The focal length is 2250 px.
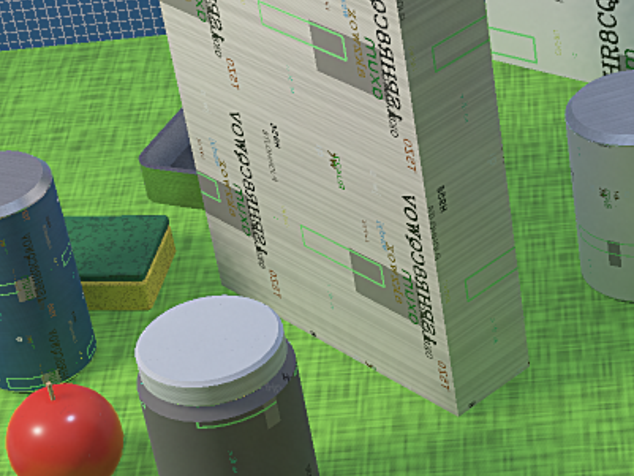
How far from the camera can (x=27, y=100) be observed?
152.4 cm

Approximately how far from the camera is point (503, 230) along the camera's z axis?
1.15 meters

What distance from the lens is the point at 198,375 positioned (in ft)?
3.43

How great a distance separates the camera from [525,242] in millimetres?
1297

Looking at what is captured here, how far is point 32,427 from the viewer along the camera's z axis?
1.14 m

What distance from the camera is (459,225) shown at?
1121mm
